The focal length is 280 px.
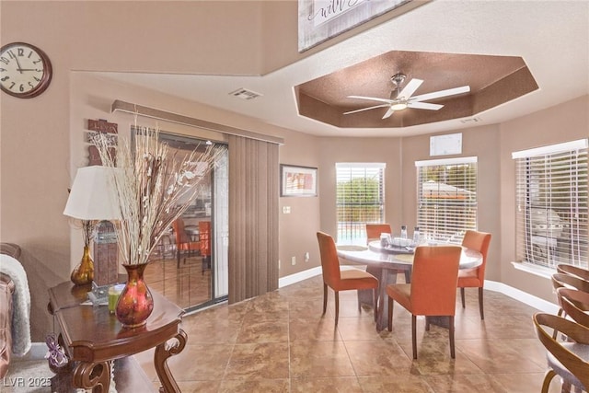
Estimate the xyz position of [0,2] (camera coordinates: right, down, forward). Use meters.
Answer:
(-2.53, -1.67, 2.38)

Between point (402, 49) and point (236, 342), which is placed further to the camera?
point (236, 342)

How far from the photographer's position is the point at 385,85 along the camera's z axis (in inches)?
140

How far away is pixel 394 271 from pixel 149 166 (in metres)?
2.62

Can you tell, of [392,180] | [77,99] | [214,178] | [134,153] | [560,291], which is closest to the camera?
[134,153]

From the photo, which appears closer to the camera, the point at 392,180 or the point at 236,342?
the point at 236,342

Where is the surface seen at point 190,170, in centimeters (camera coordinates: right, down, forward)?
(-55, -13, 144)

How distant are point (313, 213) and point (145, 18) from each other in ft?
11.5

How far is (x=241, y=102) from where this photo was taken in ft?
10.7

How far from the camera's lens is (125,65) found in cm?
251

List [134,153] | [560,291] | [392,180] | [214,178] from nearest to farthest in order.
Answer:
[134,153] → [560,291] → [214,178] → [392,180]

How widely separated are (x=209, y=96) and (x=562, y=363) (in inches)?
132

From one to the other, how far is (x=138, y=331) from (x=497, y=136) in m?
5.02

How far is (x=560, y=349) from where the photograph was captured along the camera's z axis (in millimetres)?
1175

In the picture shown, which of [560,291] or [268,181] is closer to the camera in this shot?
[560,291]

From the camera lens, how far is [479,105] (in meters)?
3.72

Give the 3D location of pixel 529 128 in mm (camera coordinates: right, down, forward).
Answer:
(3129, -906, 3666)

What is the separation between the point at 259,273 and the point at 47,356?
238 cm

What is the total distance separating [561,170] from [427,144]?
184cm

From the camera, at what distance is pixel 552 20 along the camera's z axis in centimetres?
179

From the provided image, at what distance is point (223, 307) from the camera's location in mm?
3506

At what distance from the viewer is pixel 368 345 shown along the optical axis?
103 inches

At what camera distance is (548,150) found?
3.41 m
